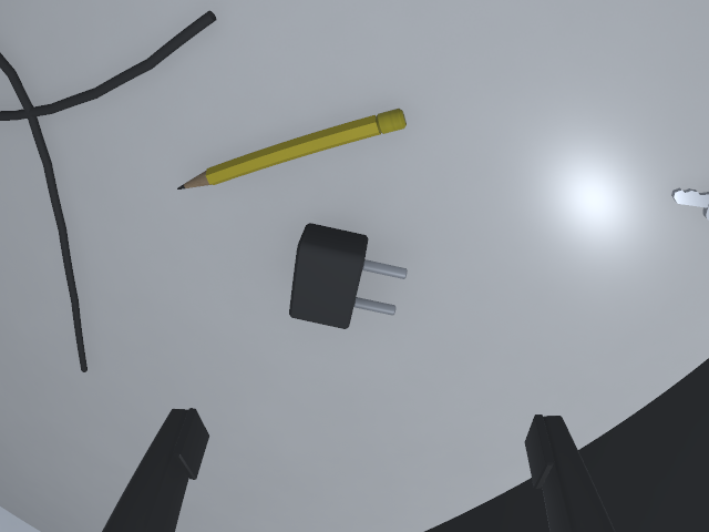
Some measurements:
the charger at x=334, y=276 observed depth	0.169 m
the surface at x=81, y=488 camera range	0.387 m
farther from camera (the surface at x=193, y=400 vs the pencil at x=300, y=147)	the surface at x=193, y=400
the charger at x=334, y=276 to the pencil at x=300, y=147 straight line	0.048 m
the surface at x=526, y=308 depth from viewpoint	0.191 m
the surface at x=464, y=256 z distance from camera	0.180 m
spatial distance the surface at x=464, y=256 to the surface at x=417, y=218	0.026 m
